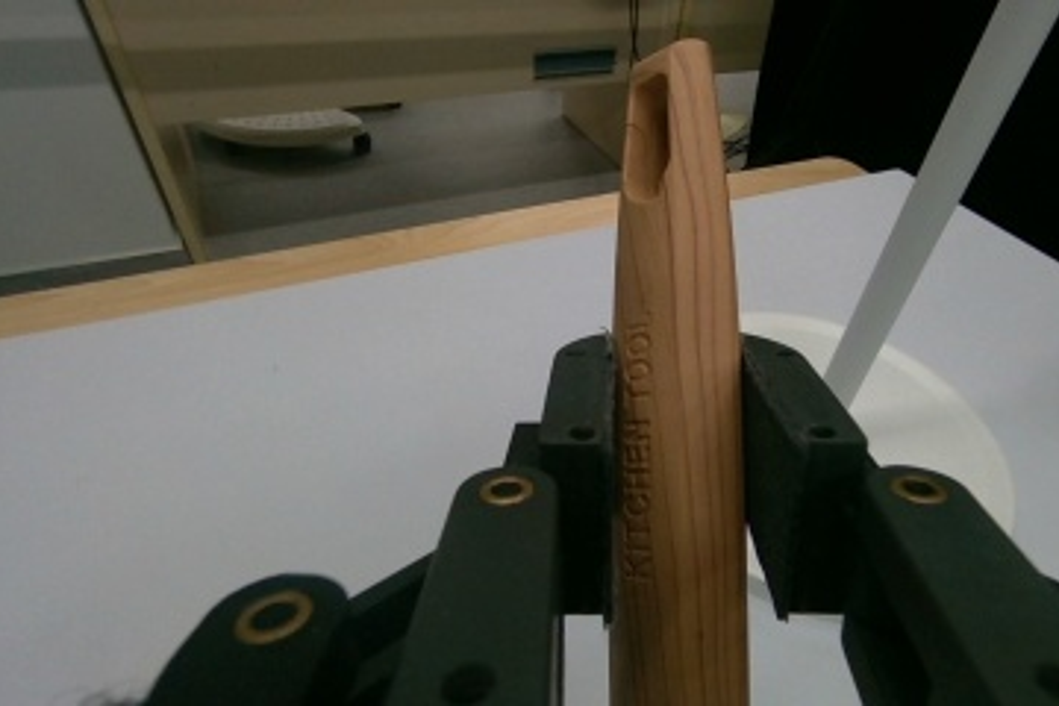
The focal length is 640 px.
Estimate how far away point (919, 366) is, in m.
0.407
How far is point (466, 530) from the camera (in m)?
0.063
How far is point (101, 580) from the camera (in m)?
0.264
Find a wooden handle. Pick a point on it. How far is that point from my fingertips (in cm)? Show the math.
Where the fingertips would meet: at (660, 395), depth ≈ 11.4 cm
Wooden handle: at (678, 628), depth ≈ 8.7 cm
Forward = object depth - fingertip depth = 8.7 - 11.4 = -2.7 cm
Right of the fingertips ≈ 0.0 cm
Down from the fingertips ≈ 3.0 cm
Total distance = √(forward² + right² + down²) = √((-2.7)² + 0.0² + 3.0²) = 4.0 cm
